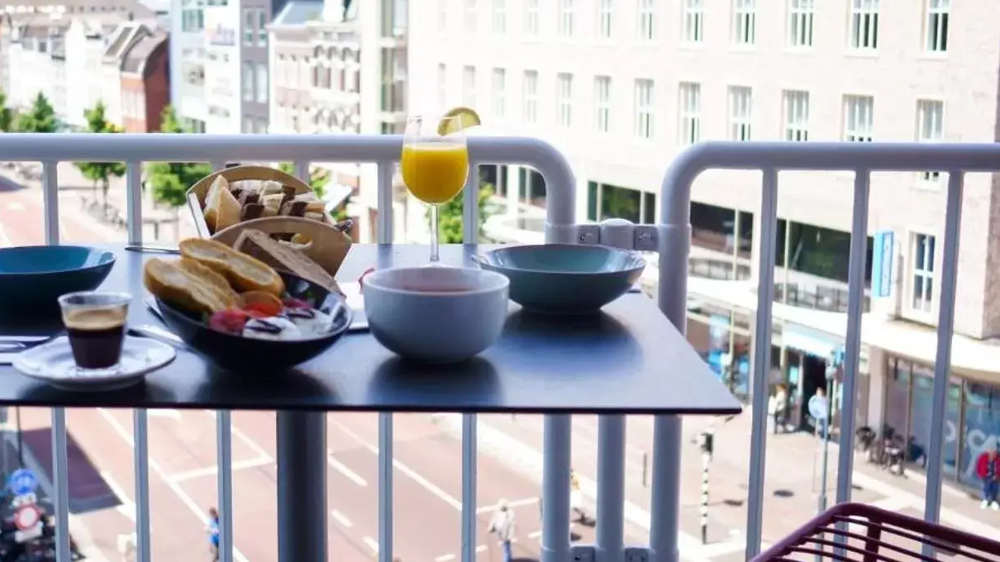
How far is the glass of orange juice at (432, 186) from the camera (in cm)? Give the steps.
Opposite edges: (433, 123), (433, 262)
Real size ≈ 15.9 cm
Apparent size = 262 - 123 = 139 px
Focal length ≈ 1220 px
Depth = focal length * real size / apparent size = 1220 * 15.9 / 139 = 139.6 cm
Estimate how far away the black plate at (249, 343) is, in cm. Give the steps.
Opposite edges: (170, 330), (345, 303)
Real size ≈ 13.7 cm
Apparent size = sqrt((345 - 170)^2 + (330 - 303)^2) = 177 px
Depth = focal length * real size / apparent size = 1220 * 13.7 / 177 = 94.4 cm
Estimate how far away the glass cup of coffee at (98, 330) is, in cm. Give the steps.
Opposite edges: (93, 291), (93, 369)
Real size ≈ 5.9 cm
Apparent size = 369 - 291 = 78 px
Depth = focal length * real size / apparent size = 1220 * 5.9 / 78 = 92.3 cm
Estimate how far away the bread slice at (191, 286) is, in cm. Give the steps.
Opposite edges: (145, 261), (239, 306)
Real size ≈ 8.3 cm
Apparent size = sqrt((239 - 145)^2 + (306 - 261)^2) = 104 px
Depth = focal length * real size / apparent size = 1220 * 8.3 / 104 = 97.4 cm
